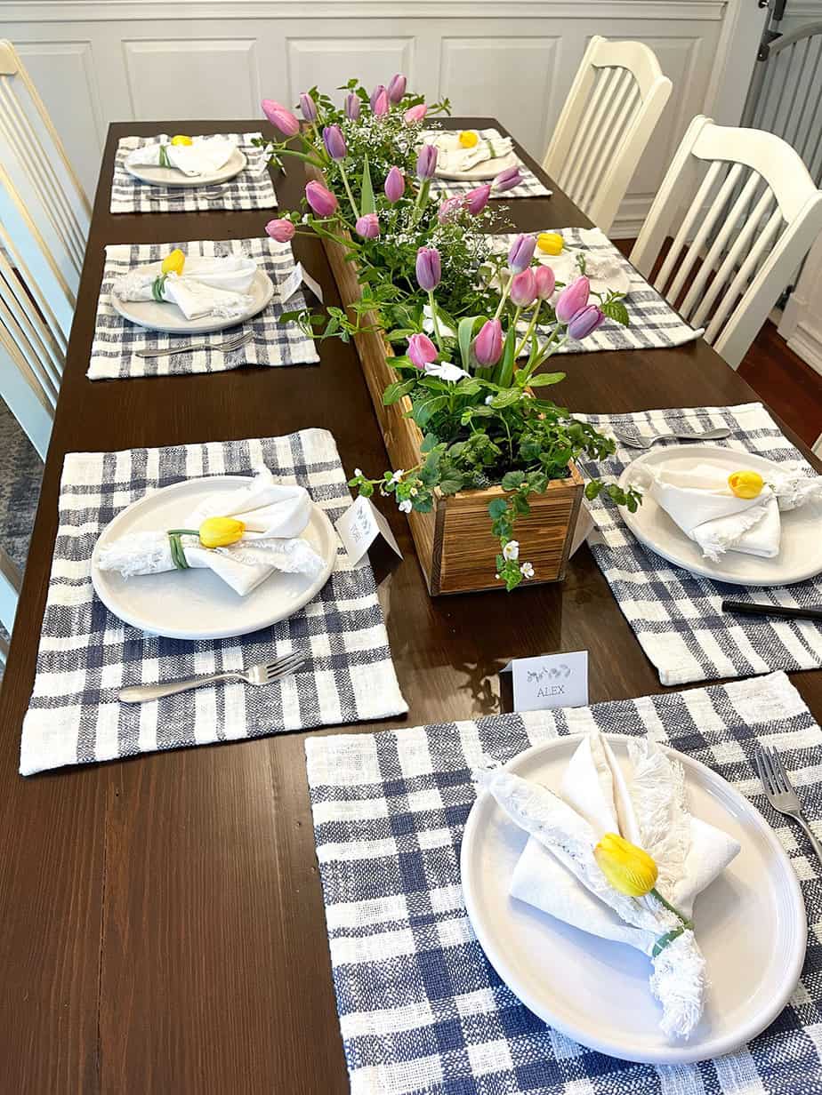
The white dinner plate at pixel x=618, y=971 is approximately 0.3 m in width.
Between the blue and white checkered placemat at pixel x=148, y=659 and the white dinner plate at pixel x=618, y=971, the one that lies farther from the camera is the blue and white checkered placemat.
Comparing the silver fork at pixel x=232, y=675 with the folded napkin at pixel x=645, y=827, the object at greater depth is the silver fork.
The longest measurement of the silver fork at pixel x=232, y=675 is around 0.2 m.
